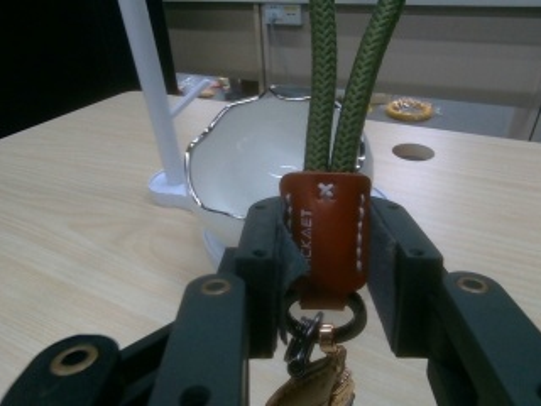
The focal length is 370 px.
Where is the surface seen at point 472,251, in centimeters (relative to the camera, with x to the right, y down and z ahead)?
(16.5, 3.9, 29.0)

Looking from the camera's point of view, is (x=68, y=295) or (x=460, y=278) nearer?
(x=460, y=278)

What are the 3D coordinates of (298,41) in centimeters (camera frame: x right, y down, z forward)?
(12.9, -73.7, 166.8)

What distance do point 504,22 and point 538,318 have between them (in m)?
1.461

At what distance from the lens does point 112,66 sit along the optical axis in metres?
1.305

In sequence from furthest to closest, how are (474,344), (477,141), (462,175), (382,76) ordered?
1. (382,76)
2. (477,141)
3. (462,175)
4. (474,344)

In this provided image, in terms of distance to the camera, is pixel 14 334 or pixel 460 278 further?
pixel 14 334

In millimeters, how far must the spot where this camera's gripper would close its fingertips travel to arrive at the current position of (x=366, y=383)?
142

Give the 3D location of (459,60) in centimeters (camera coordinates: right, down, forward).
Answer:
(75.5, -57.3, 142.4)

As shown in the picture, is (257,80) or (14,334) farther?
(257,80)

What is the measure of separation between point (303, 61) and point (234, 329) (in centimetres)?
179.6

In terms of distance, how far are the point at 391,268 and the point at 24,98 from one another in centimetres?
126.2

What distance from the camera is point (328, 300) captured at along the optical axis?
9.0 cm

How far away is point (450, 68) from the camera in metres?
1.456

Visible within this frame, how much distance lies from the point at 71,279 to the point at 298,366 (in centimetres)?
26.2

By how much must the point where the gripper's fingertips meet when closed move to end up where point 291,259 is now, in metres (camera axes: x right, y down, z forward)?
(-0.010, 0.007, -0.024)

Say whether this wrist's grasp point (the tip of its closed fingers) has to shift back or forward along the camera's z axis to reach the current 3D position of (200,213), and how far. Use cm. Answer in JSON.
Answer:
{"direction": "forward", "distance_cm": 13.4}

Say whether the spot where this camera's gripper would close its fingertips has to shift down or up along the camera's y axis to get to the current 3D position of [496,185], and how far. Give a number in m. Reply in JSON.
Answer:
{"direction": "up", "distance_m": 0.025}

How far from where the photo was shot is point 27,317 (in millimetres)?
266

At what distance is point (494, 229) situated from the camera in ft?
1.020

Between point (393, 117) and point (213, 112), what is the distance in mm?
1921

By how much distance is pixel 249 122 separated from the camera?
298mm

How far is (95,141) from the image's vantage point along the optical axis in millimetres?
521

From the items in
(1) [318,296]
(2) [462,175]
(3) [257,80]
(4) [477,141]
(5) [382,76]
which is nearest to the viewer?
(1) [318,296]

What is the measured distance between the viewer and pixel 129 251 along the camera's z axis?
0.319 m

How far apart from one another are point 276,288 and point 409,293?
2.7 cm

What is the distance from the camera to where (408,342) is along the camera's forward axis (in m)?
0.077
